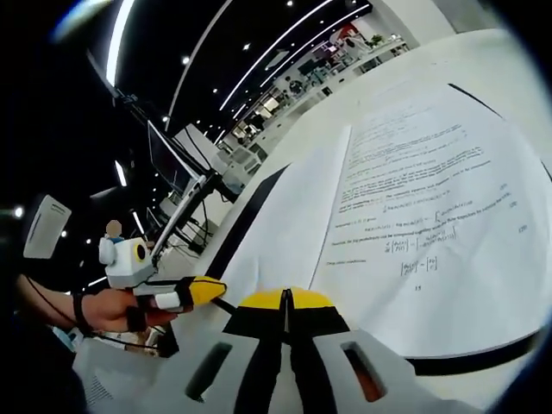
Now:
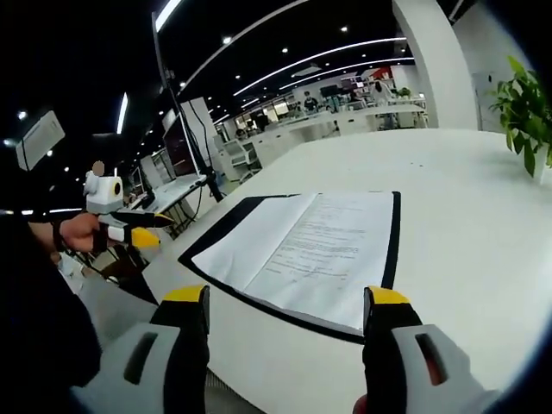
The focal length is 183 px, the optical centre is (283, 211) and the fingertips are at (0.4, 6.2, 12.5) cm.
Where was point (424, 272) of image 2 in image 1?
out of view
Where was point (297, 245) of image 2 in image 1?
[370, 191]
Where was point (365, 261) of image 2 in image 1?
[511, 157]
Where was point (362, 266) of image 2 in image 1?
[515, 165]
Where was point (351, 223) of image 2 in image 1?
[432, 126]
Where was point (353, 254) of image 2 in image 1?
[480, 158]
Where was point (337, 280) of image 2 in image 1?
[504, 214]
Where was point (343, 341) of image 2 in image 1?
out of view
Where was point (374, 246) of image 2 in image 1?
[494, 135]
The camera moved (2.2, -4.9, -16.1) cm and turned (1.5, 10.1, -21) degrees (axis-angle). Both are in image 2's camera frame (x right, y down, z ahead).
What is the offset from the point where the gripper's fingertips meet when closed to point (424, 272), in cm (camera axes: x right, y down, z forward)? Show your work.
Same point in image 1: out of view, so can't triangulate
Depth ≈ 17.5 cm
Right of the camera ≈ 18.5 cm
Down from the camera ≈ 8.0 cm
From the fingertips = (right, down, depth) - fingertips = (18.5, 8.0, 17.5) - (0.4, 6.2, 12.5) = (18.1, 1.8, 5.0) cm
Between the fingers? no
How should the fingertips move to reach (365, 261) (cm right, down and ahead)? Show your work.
Same point in image 1: (511, 157)
Lens distortion: too large to triangulate
Depth ≈ 22.5 cm
Right of the camera ≈ 11.2 cm
Down from the camera ≈ 6.9 cm
From the fingertips = (right, down, depth) - fingertips = (11.2, 6.9, 22.5) - (0.4, 6.2, 12.5) = (10.8, 0.7, 10.0) cm
Between the fingers? no
